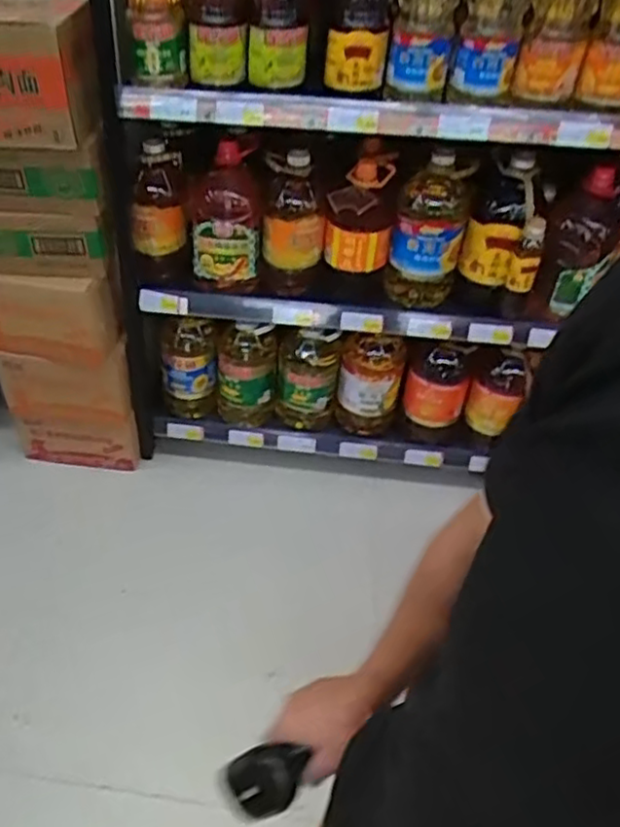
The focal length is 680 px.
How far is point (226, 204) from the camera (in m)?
1.409
